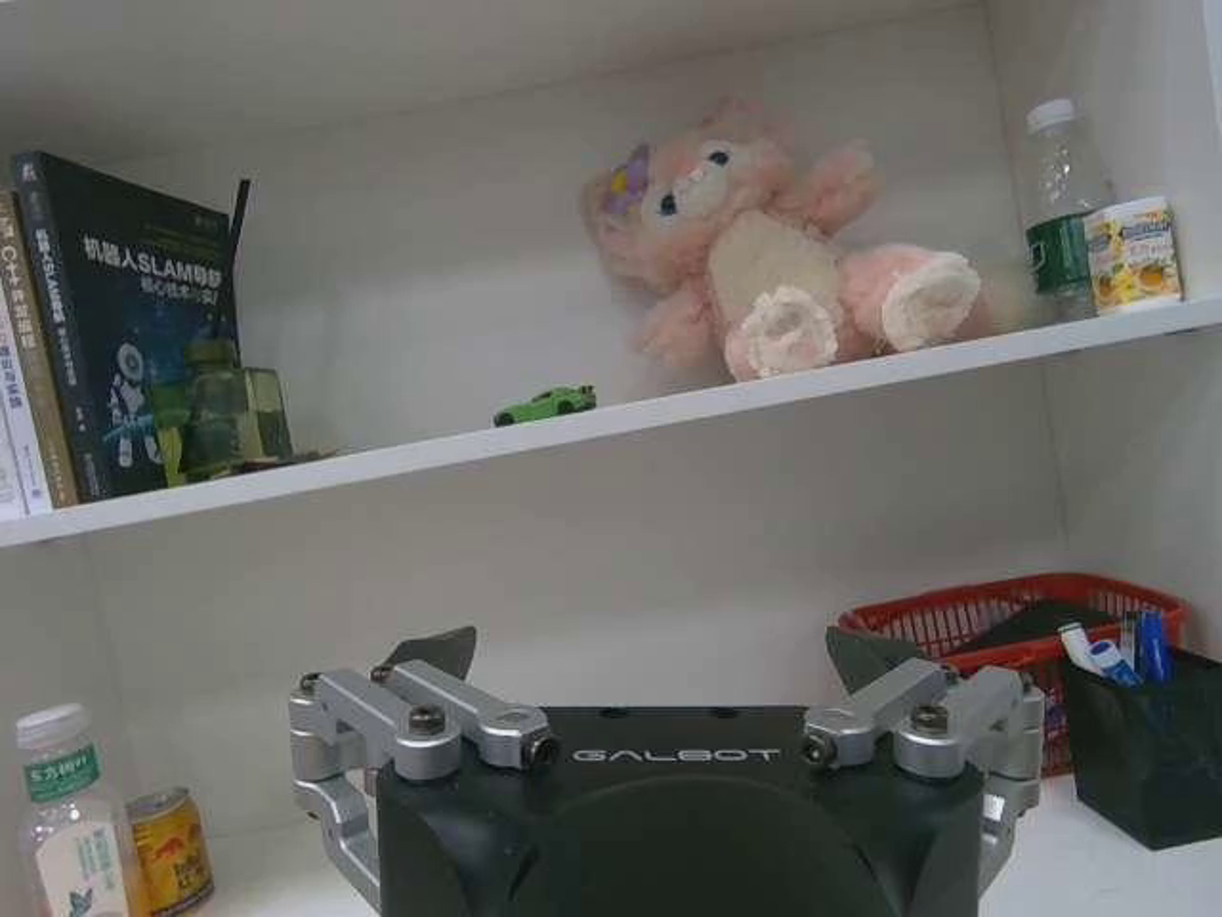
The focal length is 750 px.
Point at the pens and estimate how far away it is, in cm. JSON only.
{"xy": [1154, 650], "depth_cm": 52.9}
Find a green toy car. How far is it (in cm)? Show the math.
Pixel: (548, 402)
Opposite edges: (495, 414), (594, 394)
Size in the image = sqrt((594 - 495)^2 + (414 - 394)^2) = 101 px
Actual size: about 7.9 cm
Depth = focal length * actual size / size in the image = 750 * 7.9 / 101 = 58.7 cm
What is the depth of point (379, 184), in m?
0.723
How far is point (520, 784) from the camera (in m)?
0.125
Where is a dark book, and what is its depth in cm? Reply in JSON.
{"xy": [134, 325], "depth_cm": 60.1}
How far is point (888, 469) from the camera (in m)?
0.736
